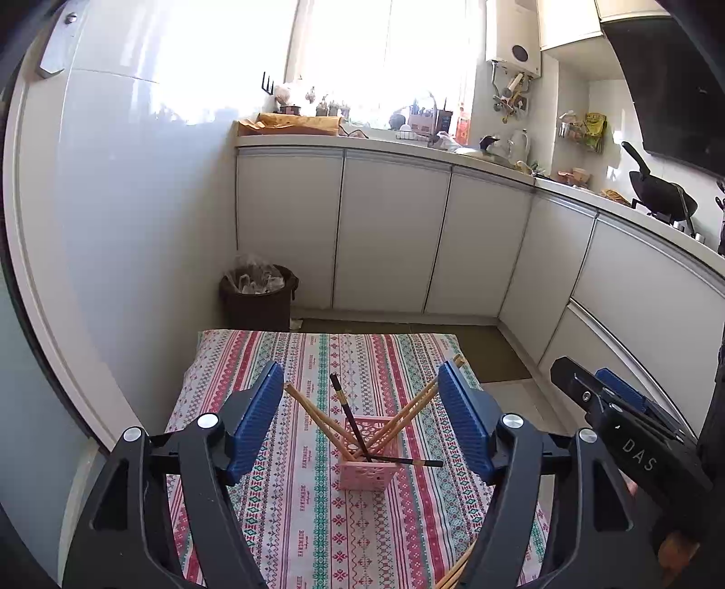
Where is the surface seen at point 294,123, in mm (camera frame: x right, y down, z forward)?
(-295, -745, 1010)

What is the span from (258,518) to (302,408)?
214 mm

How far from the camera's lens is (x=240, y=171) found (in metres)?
0.877

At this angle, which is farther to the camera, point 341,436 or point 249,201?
point 249,201

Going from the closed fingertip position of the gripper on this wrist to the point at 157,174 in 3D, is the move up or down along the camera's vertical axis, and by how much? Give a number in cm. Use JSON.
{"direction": "up", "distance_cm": 28.9}

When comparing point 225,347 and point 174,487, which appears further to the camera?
point 225,347

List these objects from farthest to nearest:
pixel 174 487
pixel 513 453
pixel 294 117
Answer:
pixel 294 117 → pixel 174 487 → pixel 513 453

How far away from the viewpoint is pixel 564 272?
2.682 feet

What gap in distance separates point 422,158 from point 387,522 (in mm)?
1034

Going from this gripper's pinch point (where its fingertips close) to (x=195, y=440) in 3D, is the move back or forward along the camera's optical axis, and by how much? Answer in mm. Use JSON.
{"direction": "back", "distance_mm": 66}

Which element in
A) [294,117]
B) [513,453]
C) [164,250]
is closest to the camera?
[513,453]

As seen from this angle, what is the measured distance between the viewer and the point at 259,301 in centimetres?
83.3

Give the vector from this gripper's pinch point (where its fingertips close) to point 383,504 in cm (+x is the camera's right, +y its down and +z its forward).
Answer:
(2.9, 25.8, 18.1)

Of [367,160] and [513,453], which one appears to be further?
[367,160]

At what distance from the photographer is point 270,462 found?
34.8cm

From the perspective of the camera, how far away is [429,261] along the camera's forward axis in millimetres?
1106

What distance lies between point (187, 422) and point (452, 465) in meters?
0.443

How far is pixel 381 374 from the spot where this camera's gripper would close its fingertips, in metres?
0.438

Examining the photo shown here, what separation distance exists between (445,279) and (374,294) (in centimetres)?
31.2

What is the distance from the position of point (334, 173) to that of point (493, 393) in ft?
3.269

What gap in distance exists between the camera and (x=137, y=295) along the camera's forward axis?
416mm

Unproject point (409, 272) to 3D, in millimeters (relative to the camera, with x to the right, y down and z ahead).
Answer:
(189, -97, 1125)

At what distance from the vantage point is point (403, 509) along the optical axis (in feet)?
0.998

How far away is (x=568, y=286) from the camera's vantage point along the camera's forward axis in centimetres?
79.5

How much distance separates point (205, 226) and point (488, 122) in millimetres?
1565

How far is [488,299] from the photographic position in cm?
122.3

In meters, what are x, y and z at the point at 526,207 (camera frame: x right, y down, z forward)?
(0.703, -0.381, 1.006)
